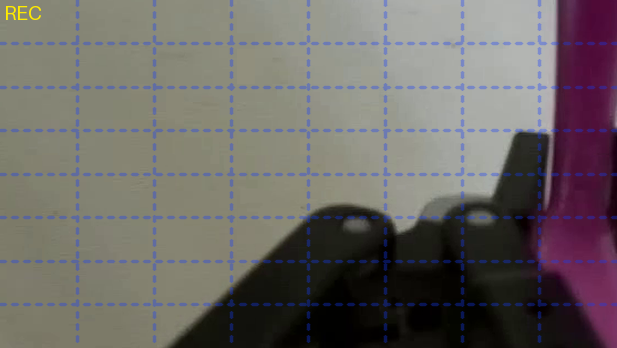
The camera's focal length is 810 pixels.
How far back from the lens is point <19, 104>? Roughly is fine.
11 inches
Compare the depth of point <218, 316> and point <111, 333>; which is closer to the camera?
point <218, 316>
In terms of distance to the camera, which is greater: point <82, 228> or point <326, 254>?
point <82, 228>
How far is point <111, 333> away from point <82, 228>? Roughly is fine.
2 inches
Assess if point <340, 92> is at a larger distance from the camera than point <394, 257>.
yes
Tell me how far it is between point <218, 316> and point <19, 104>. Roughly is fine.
8 inches
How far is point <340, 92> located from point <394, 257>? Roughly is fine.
6 inches
